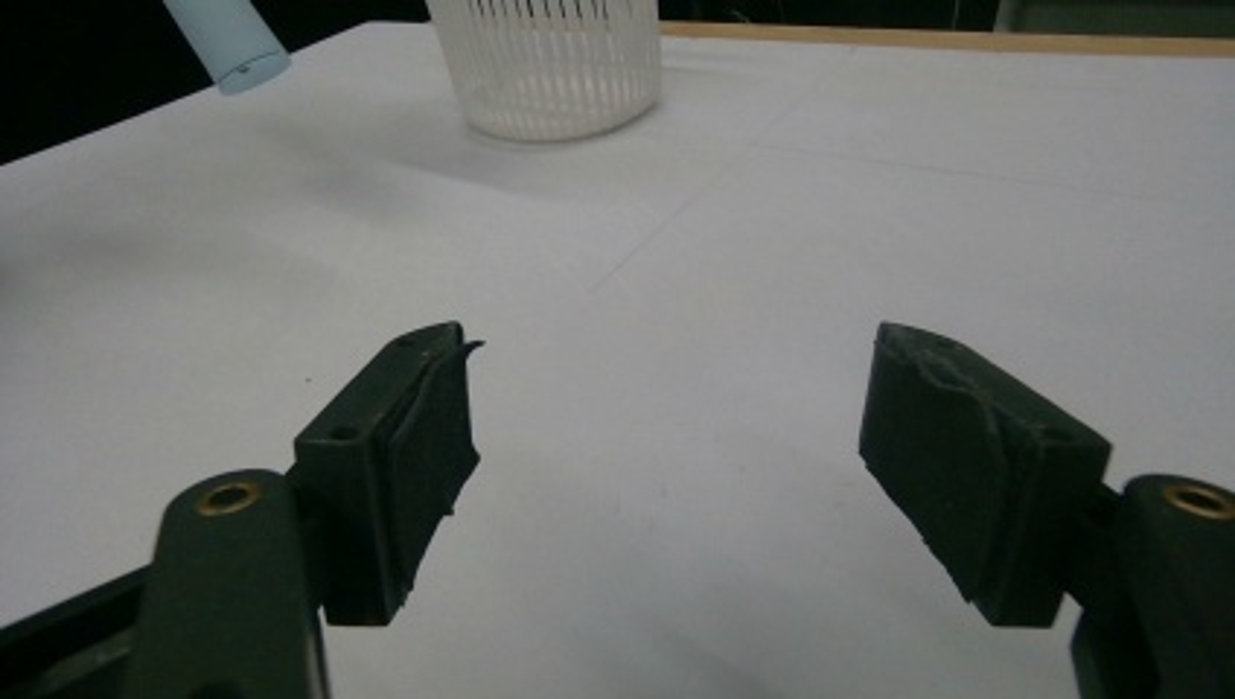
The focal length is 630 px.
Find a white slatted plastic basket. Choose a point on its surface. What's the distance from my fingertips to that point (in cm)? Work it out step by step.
Where the fingertips would meet: at (666, 398), depth ≈ 11.2 cm
White slatted plastic basket: at (551, 59), depth ≈ 31.5 cm
Ahead = object depth - fingertip depth = 31.5 - 11.2 = 20.3 cm
Right of the fingertips ≈ -4.0 cm
Down from the fingertips ≈ -15.4 cm
Straight-line distance = √(ahead² + right² + down²) = √(20.3² + (-4.0)² + (-15.4)²) = 25.8 cm
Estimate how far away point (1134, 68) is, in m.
0.309
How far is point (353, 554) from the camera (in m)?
0.073
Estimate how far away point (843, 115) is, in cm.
32.2
